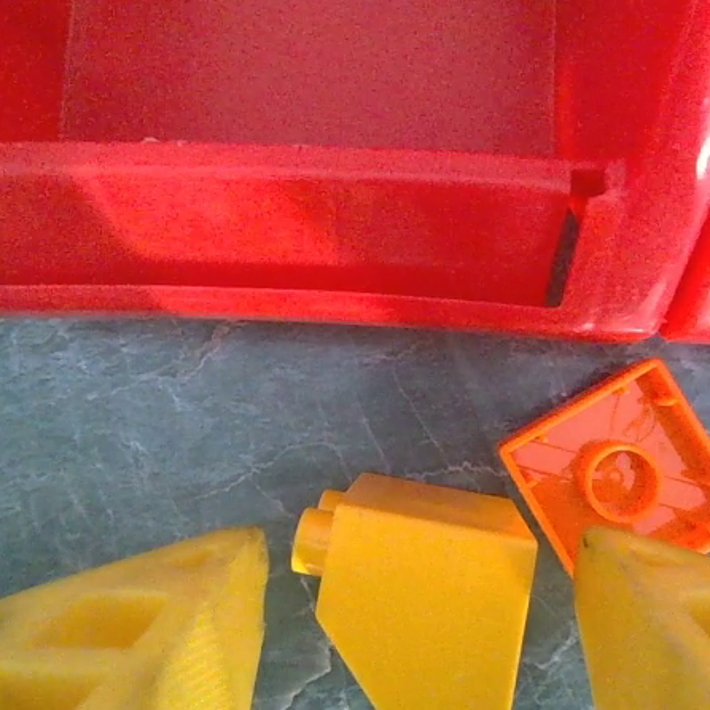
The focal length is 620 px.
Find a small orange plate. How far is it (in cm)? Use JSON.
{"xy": [624, 456], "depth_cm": 11.1}
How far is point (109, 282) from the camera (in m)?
0.089
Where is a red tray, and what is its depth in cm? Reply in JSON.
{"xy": [521, 112], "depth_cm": 12.1}
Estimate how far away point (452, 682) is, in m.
0.084
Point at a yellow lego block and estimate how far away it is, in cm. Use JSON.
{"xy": [425, 567], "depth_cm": 8.6}
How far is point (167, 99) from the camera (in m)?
0.123
